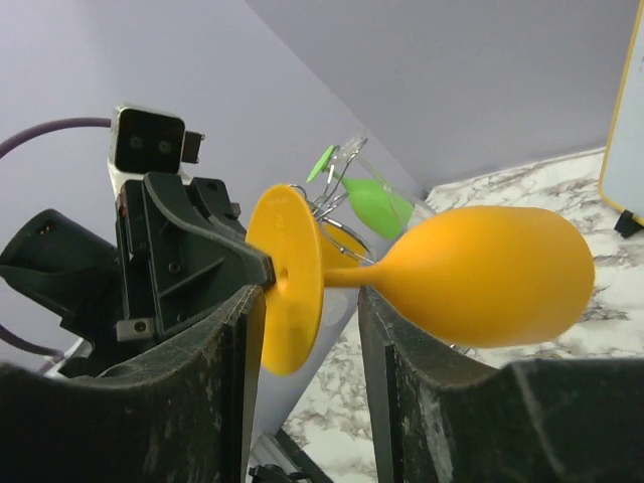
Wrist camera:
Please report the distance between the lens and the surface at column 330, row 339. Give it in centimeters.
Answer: 93.7 cm from the camera.
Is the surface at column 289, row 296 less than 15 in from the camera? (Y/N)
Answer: Y
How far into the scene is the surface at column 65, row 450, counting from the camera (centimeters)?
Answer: I'd estimate 4.4 cm.
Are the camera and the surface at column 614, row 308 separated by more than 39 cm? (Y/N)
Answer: Y
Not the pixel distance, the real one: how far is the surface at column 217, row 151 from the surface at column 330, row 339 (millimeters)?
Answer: I'd say 499 mm.
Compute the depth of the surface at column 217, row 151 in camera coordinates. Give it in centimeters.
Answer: Looks like 84.5 cm.
